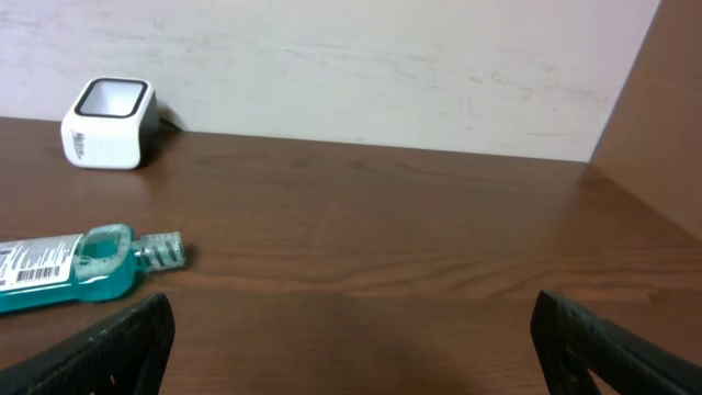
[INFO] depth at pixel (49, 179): 16.5 inches
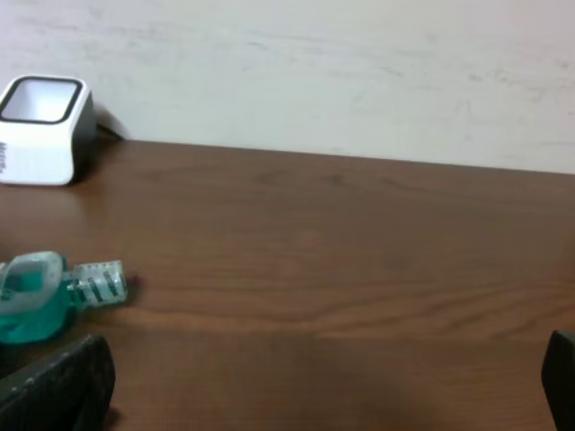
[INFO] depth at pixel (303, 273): 14.7 inches
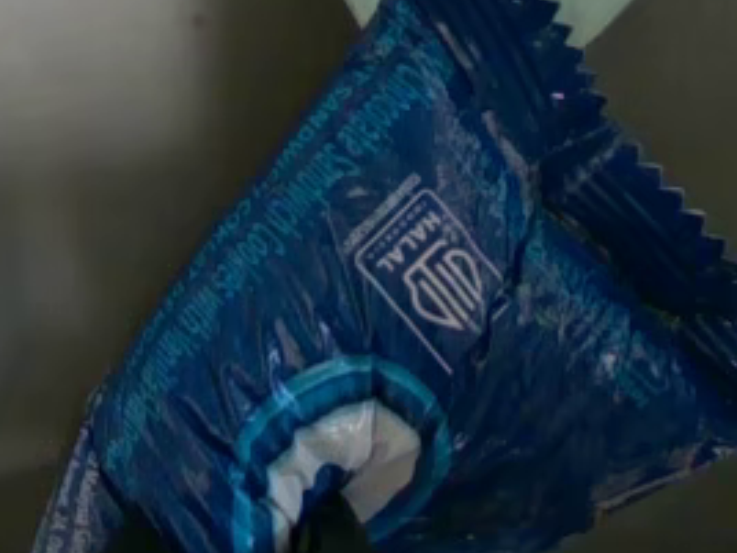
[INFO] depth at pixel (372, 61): 3.3 inches
